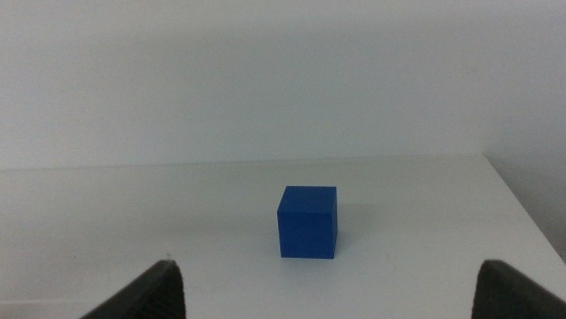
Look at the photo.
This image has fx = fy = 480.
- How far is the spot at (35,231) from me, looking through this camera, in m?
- In this image, the depth of the spot at (35,231) is roughly 0.528 meters.
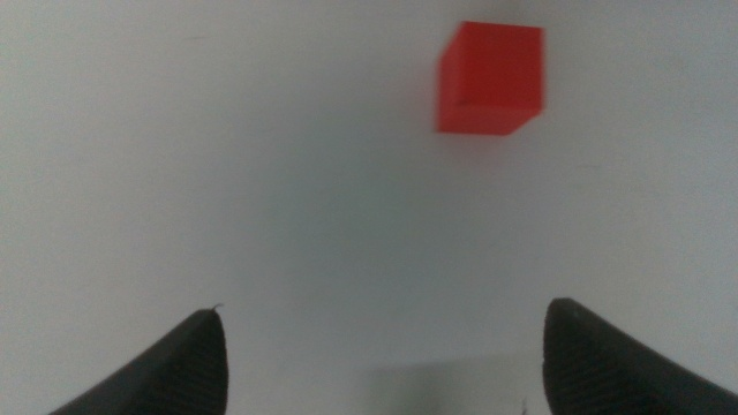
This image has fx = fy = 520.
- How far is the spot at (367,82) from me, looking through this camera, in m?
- In this image, the depth of the spot at (367,82) is roughly 0.348 meters.
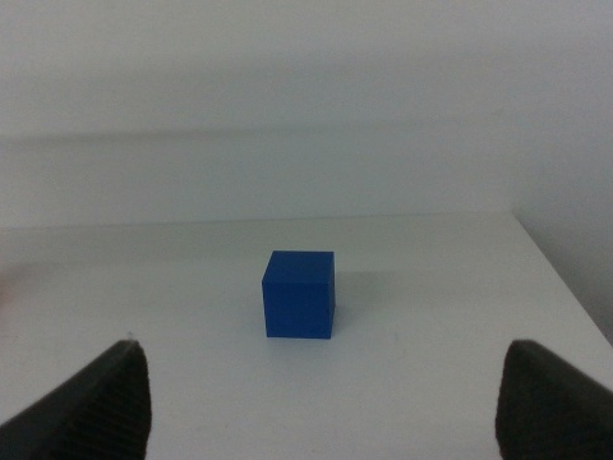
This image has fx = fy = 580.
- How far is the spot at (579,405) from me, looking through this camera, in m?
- In this image, the depth of the spot at (579,405) is roughly 0.090 meters.
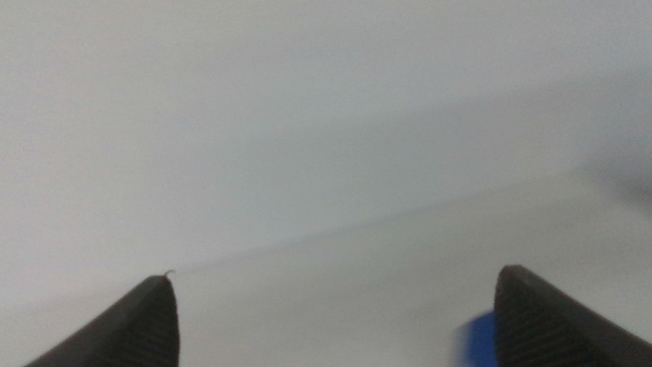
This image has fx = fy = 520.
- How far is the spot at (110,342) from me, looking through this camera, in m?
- In this image, the depth of the spot at (110,342) is roughly 0.087 meters.
